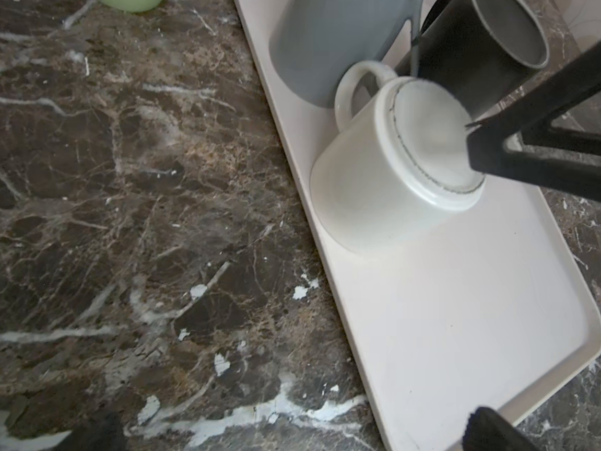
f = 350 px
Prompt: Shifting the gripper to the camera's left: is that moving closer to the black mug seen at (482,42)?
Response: no

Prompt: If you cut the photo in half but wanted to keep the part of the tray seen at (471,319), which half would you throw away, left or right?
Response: left

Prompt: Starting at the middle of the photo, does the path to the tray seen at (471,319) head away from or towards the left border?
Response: away from

